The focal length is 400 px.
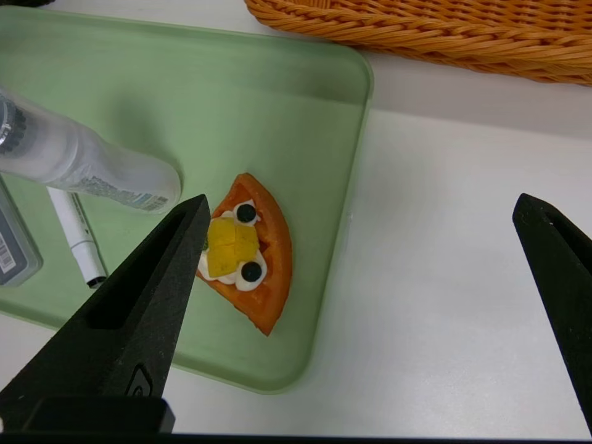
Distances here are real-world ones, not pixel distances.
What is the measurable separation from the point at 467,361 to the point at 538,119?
0.18 metres

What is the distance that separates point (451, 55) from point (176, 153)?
0.23 metres

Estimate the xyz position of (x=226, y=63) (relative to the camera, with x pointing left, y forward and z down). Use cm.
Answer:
(5.9, 34.6, -13.5)

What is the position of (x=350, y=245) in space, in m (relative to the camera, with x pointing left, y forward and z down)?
(-0.042, 0.300, 0.018)

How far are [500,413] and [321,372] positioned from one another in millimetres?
126

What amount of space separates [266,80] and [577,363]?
306mm

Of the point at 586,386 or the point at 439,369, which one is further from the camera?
the point at 439,369

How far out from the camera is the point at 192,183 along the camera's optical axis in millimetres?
336

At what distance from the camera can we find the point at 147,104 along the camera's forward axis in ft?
1.17

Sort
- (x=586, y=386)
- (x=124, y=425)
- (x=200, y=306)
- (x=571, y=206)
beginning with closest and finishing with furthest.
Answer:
(x=124, y=425) → (x=586, y=386) → (x=571, y=206) → (x=200, y=306)

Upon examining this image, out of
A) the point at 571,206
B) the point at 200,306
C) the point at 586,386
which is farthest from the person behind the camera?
the point at 200,306

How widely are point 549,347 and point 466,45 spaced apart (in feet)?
0.67

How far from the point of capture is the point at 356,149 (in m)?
0.30

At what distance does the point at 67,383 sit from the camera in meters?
0.07

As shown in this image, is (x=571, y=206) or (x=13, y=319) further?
(x=13, y=319)

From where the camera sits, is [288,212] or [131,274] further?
[288,212]

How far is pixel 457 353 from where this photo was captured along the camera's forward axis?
27.2 centimetres

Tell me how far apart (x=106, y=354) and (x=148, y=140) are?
12.25 inches

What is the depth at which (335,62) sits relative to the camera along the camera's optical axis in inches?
12.67

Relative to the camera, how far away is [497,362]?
0.27 meters

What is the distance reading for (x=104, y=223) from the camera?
35.0 centimetres

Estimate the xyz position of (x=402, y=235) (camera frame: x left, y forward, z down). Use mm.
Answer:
(-79, 292, 10)

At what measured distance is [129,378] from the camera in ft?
0.24
